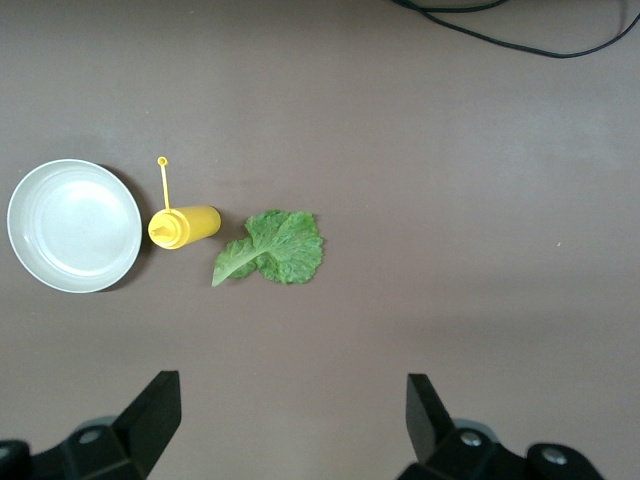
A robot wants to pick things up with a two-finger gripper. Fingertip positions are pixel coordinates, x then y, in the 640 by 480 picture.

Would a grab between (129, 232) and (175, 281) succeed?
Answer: No

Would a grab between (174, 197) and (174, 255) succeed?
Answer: Yes

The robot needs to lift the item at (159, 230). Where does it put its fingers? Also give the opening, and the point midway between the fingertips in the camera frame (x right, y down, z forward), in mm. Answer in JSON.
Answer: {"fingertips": [[169, 198], [182, 254]], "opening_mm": 69, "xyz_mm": [-175, -17, 463]}

